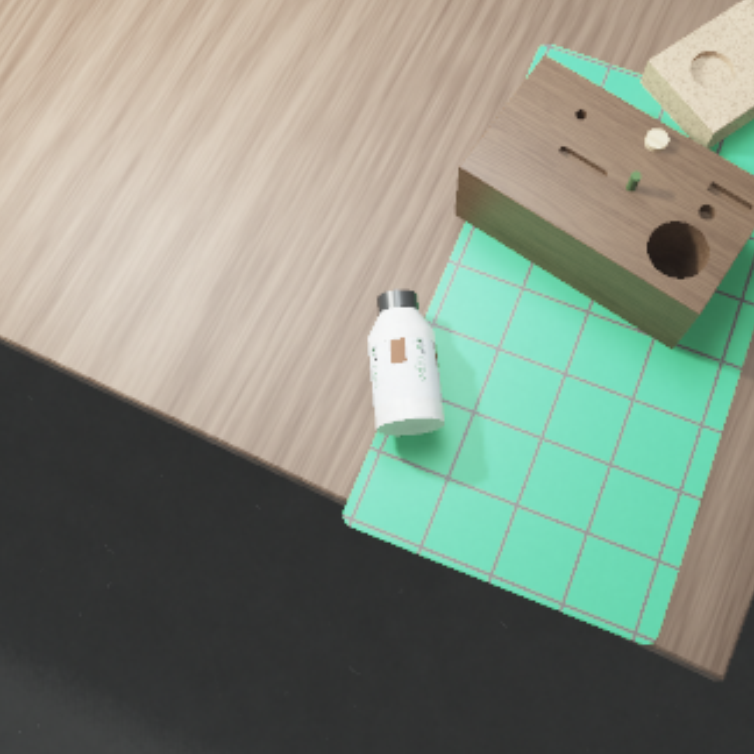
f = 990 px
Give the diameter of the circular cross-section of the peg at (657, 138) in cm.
1.6
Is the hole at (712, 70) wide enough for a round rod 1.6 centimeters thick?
Yes.
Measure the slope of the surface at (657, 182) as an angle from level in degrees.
0
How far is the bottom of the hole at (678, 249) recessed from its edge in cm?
7.0
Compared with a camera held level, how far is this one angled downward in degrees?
73
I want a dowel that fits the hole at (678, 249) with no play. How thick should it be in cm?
4.3
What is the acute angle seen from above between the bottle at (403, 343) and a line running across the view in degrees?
85
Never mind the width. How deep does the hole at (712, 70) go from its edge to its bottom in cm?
0.7
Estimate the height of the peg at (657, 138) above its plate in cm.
0.6
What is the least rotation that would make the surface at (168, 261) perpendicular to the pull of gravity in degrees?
0
